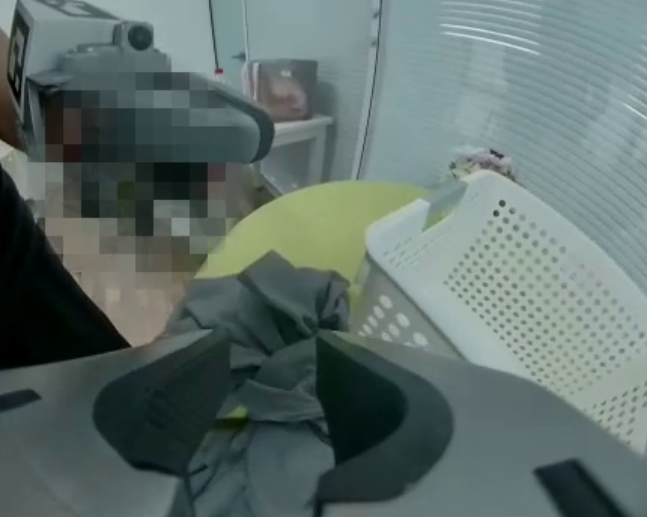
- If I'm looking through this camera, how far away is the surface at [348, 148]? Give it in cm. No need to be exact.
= 93
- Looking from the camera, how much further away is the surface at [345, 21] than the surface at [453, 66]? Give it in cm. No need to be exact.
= 11
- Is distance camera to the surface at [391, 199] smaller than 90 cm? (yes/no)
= yes
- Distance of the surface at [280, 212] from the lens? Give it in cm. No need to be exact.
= 50
